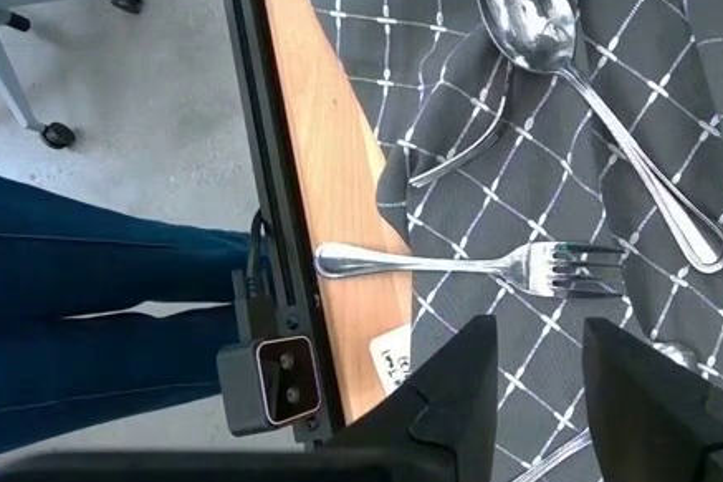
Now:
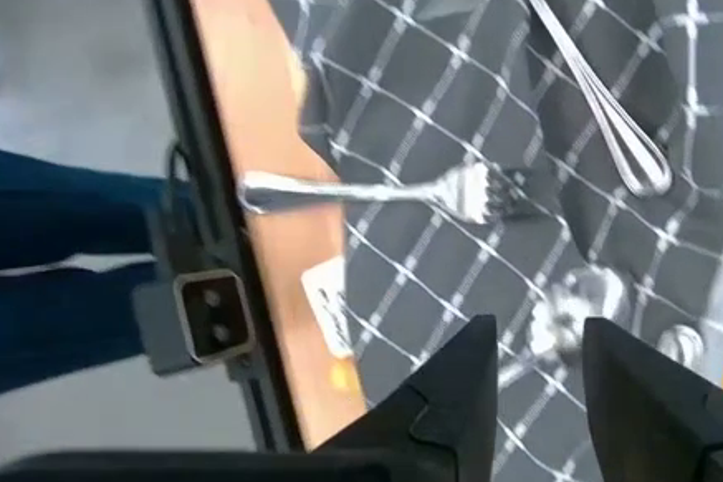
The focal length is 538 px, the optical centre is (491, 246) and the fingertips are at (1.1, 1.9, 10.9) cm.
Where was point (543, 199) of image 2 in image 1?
[608, 278]
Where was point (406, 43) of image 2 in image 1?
[480, 128]
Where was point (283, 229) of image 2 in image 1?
[355, 297]
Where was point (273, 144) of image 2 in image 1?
[350, 216]
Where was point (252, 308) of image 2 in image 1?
[322, 374]
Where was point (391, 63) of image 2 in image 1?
[466, 146]
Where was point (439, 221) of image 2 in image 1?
[503, 294]
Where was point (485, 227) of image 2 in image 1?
[548, 302]
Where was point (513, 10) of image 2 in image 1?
[580, 102]
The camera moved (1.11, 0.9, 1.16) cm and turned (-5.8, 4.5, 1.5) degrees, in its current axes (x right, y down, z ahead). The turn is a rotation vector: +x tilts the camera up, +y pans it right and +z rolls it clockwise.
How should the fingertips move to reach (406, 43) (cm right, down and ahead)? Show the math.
Match in image 1: (480, 128)
Lens distortion: small
Without the rotation = (480, 128) rotated by (5.8, -4.5, -1.5) degrees = (433, 70)
Parallax in x = 433 - 406 = 27 px
Pixels from centre = 433 - 491 = -58 px
Depth = (focal length · move right - pixels from centre · move ahead) / parallax = (538 · 1.11 - (-58) · 1.16) / 27 = (597.18 - (-67.28)) / 27 = 664.46 / 27 = 24.6 cm
Right of the camera = (x - centre x) · depth / focal length = (406 - 491) · 24.6 / 538 = -3.9 cm
Down from the camera = (y - centre y) · depth / focal length = (43 - 246) · 24.6 / 538 = -9.3 cm
From the fingertips = (right, down, depth) - fingertips = (-3.9, -9.3, 24.6) - (1.1, 1.9, 10.9) = (-5.0, -11.2, 13.7) cm
Would closing now pinch that exact spot? no
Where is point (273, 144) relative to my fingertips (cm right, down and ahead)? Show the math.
Match in image 1: (350, 216)
Lens distortion: small
Without the rotation = (350, 216) rotated by (5.8, -4.5, -1.5) degrees = (300, 164)
Parallax in x = 300 - 273 = 27 px
Pixels from centre = 300 - 491 = -191 px
Depth = (focal length · move right - pixels from centre · move ahead) / parallax = (538 · 1.11 - (-191) · 1.16) / 27 = (597.18 - (-221.56)) / 27 = 818.74 / 27 = 30.3 cm
Right of the camera = (x - centre x) · depth / focal length = (273 - 491) · 30.3 / 538 = -12.3 cm
Down from the camera = (y - centre y) · depth / focal length = (144 - 246) · 30.3 / 538 = -5.7 cm
From the fingertips = (right, down, depth) - fingertips = (-12.3, -5.7, 30.3) - (1.1, 1.9, 10.9) = (-13.4, -7.6, 19.4) cm
Would closing now pinch that exact spot? no
